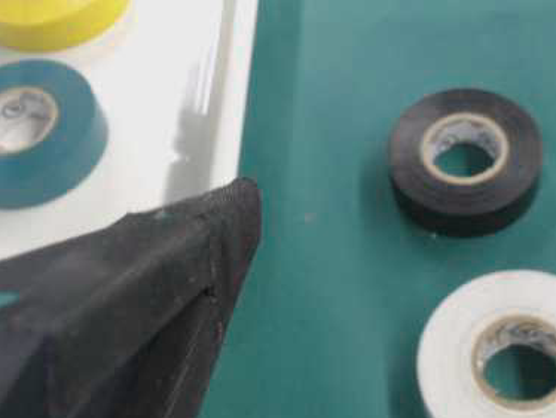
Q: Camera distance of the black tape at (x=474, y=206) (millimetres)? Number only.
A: 391
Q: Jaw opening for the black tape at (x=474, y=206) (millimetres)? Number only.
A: 64
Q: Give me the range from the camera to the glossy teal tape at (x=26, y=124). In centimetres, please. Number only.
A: 43.6
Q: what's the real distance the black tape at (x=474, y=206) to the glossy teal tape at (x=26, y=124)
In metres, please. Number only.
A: 0.212
